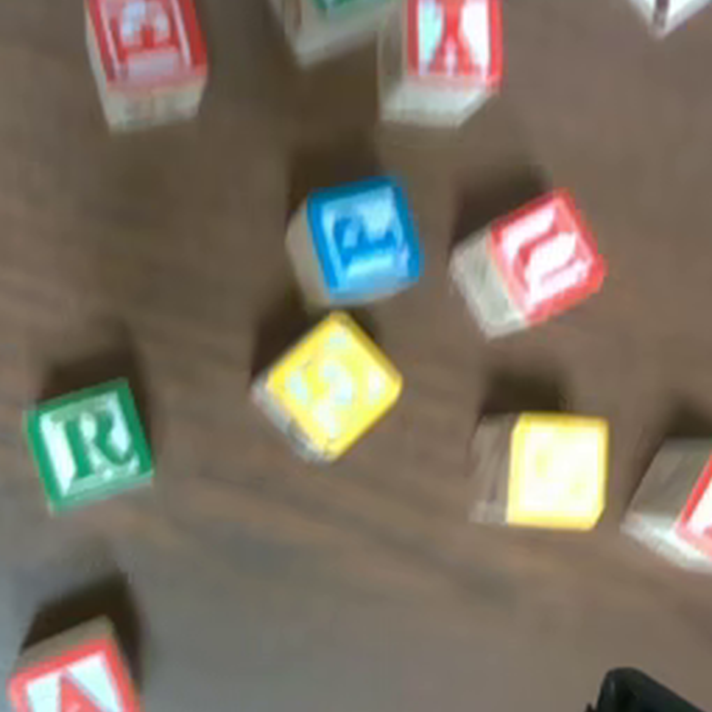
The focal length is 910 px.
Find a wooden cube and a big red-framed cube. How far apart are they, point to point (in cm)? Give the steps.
Wooden cube: at (330, 386), depth ~ 26.3 cm
Big red-framed cube: at (143, 34), depth ~ 26.0 cm
Gap in the image plane ~ 11.5 cm
Depth gap = 26.3 - 26.0 = 0.3 cm
Distance = sqrt(gap in the image plane**2 + depth gap**2) = sqrt(11.5**2 + 0.3**2) = 11.5 cm
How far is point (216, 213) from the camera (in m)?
0.292
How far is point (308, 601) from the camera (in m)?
0.289
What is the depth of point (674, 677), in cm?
30.6
